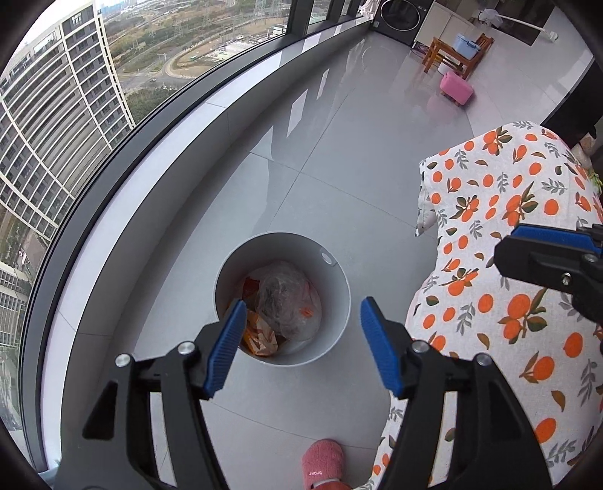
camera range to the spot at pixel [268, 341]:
466 millimeters.
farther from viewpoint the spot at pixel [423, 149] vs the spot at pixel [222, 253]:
The spot at pixel [423, 149].
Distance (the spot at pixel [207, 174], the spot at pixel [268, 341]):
615 millimeters.
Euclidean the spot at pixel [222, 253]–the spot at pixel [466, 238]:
628 millimeters.
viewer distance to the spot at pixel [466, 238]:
279 millimeters.
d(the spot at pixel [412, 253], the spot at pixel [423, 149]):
652 millimeters.
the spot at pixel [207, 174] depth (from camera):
764 millimeters.
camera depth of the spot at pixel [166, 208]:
607 millimeters.
